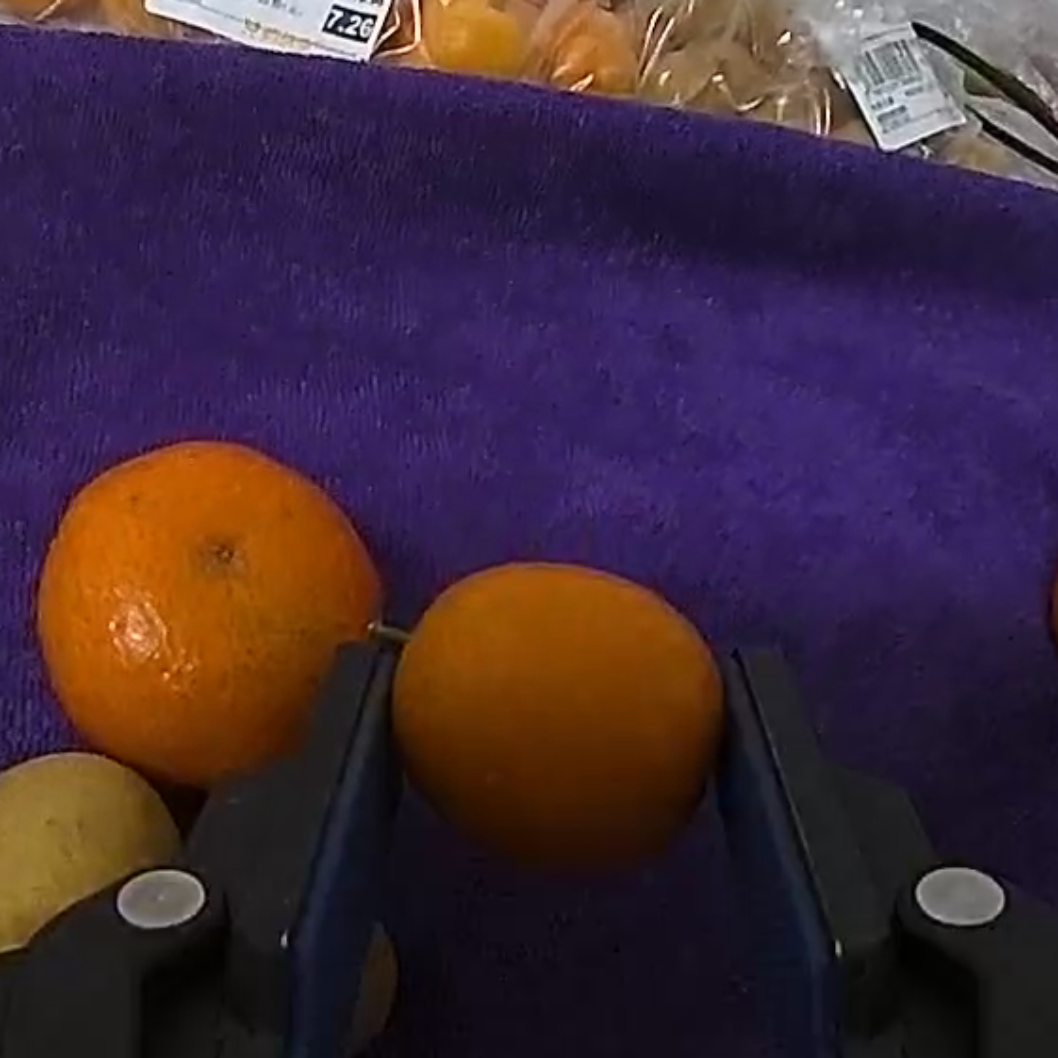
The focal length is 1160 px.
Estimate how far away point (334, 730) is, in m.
0.099
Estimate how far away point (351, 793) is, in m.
0.091
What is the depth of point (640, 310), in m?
0.227
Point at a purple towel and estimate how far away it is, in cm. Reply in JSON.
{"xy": [540, 321], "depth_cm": 21.7}
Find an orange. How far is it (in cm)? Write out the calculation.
Location: (559, 711)
Edge pixels: (398, 669), (714, 762)
Span in pixels = sqrt((714 - 398)^2 + (762 - 669)^2) = 329 px
Physical span ≈ 3.2 cm
Depth = focal length * physical span / span in pixels = 1160 * 3.2 / 329 = 11.3 cm
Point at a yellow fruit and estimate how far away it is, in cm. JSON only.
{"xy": [53, 849], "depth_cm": 10.1}
